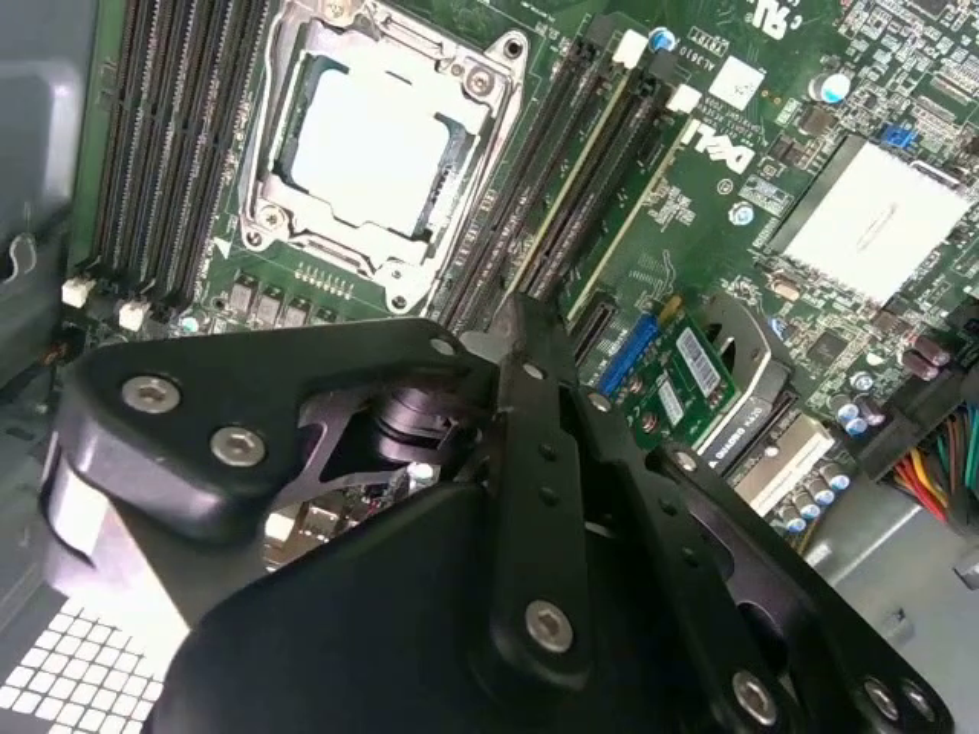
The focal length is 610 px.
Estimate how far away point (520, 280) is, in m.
0.219
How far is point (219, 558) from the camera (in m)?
0.069
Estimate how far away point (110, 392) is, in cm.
6.9
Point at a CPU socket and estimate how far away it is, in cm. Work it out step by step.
Location: (386, 118)
Edge pixels: (252, 130), (486, 178)
Apparent span = sqrt((486 - 252)^2 + (178 - 130)^2) = 239 px
Actual span: about 7.7 cm
Distance from the camera = focal length * actual span / apparent span = 610 * 7.7 / 239 = 19.7 cm
